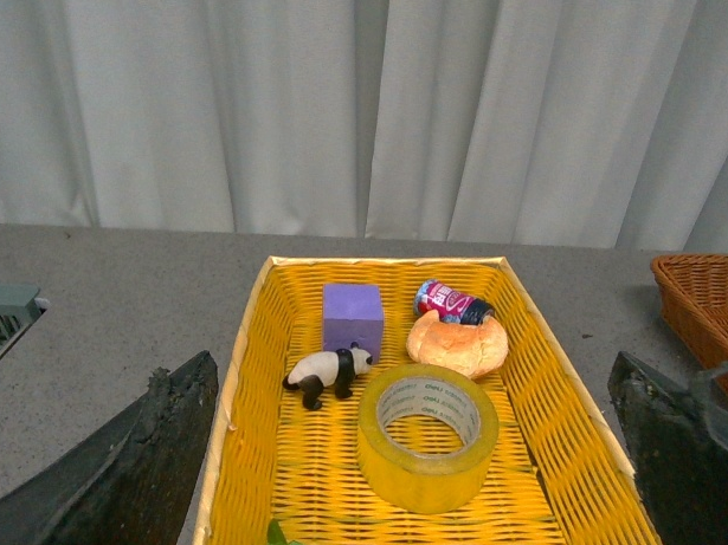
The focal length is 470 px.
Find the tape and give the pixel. x=425, y=475
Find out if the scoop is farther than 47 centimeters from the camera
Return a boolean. I can't answer that: there isn't a scoop in the photo.
